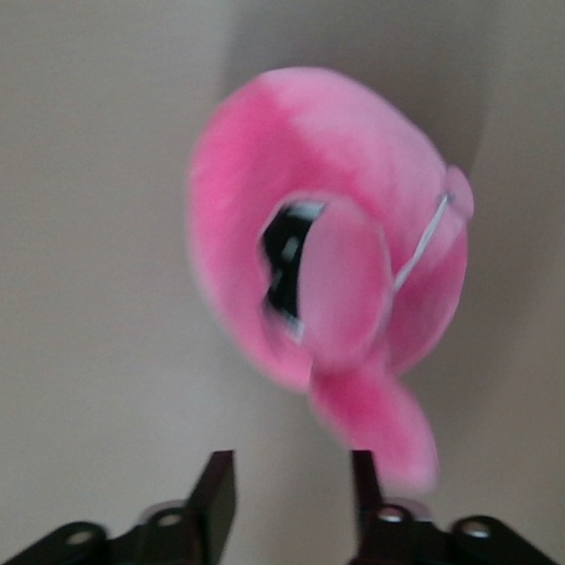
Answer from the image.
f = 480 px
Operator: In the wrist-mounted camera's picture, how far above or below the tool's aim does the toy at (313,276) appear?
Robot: Up by 6.2cm.
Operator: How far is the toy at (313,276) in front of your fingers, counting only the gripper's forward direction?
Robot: 8.7cm.
